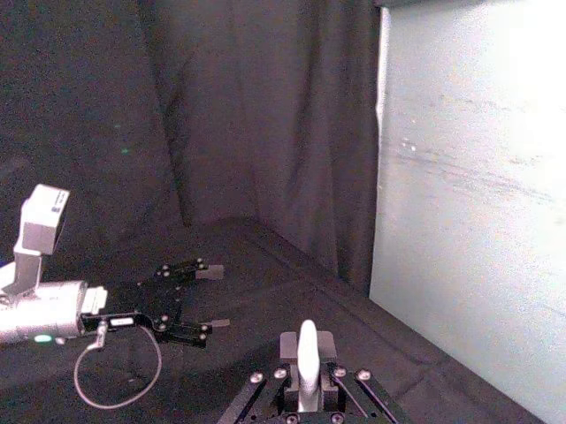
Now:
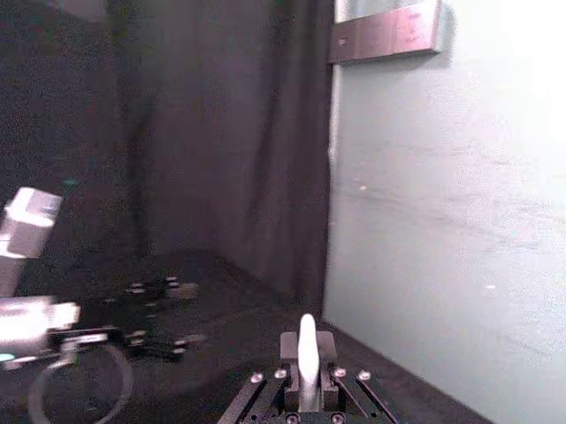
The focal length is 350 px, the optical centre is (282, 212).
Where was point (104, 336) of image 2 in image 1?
[132, 320]
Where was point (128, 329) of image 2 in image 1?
[156, 314]
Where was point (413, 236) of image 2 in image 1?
[469, 202]
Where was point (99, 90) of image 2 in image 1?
[130, 60]
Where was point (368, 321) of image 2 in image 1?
[417, 290]
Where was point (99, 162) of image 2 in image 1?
[138, 134]
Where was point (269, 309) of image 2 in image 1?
[306, 282]
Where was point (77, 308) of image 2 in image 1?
[105, 293]
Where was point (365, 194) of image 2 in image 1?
[416, 156]
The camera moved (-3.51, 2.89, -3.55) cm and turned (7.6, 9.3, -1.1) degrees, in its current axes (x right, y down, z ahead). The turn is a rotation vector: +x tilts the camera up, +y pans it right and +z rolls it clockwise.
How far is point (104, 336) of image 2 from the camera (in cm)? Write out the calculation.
Match in image 1: (132, 320)
Lens distortion: small
Corrected for the turn = (132, 320) rotated by (-7.6, -9.3, 1.1) degrees = (45, 383)
Shift in x = 45 − 104 = -59 px
Pixels from centre = 45 − 282 = -237 px
Depth = (focal length × move right − pixels from centre × move ahead) ÷ shift = (350 × (-3.51) − (-237) × (-3.55)) ÷ (-59) = (-1228.5 − 841.35) ÷ (-59) = -2069.85 ÷ (-59) = 35.1 cm
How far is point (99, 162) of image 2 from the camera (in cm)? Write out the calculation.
Match in image 1: (138, 134)
Lens distortion: small
Corrected for the turn = (138, 134) rotated by (-7.6, -9.3, 1.1) degrees = (72, 174)
Shift in x = 72 − 99 = -27 px
Pixels from centre = 72 − 282 = -210 px
Depth = (focal length × move right − pixels from centre × move ahead) ÷ shift = (350 × (-3.51) − (-210) × (-3.55)) ÷ (-27) = (-1228.5 − 745.5) ÷ (-27) = -1974 ÷ (-27) = 73.1 cm
